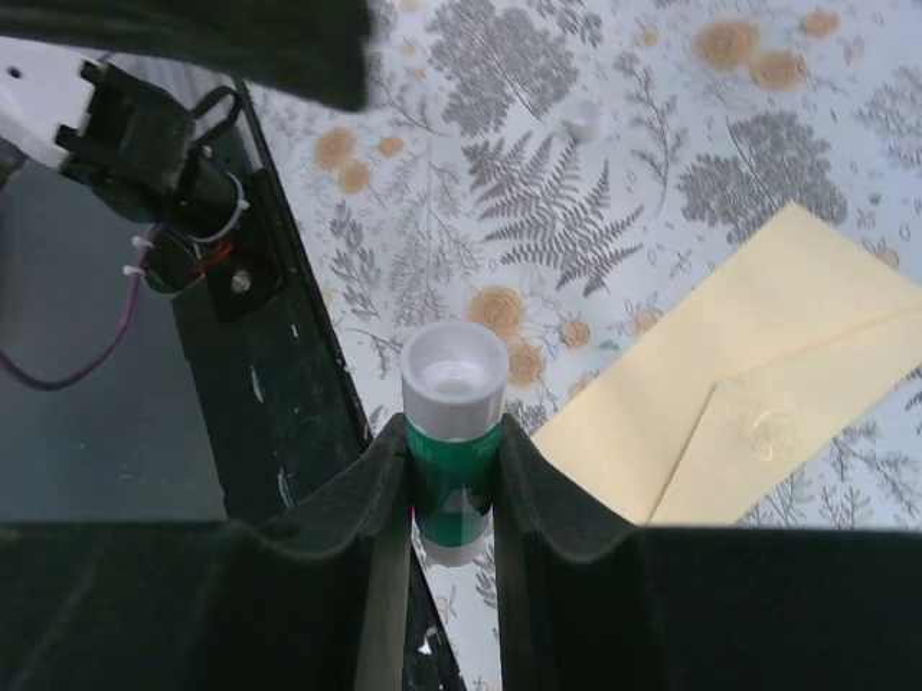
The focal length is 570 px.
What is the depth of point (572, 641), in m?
0.06
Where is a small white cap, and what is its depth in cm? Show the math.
Pixel: (453, 360)
Edge pixels: (455, 323), (455, 441)
Size in the image = 441 − 323 = 118 px
Physical size ≈ 2.2 cm
Distance from the camera = focal length × physical size ÷ size in the image = 570 × 2.2 ÷ 118 = 10.6 cm
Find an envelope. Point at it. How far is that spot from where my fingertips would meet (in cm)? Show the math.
Where the fingertips would meet: pixel (456, 424), depth ≈ 14.9 cm
Envelope: pixel (801, 330), depth ≈ 31.6 cm
Ahead = object depth − fingertip depth = 31.6 − 14.9 = 16.7 cm
Right of the fingertips ≈ 19.3 cm
Down from the fingertips ≈ -3.1 cm
Distance = √(ahead² + right² + down²) = √(16.7² + 19.3² + (-3.1)²) = 25.7 cm
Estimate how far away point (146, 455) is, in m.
0.47
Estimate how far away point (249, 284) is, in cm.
46.6
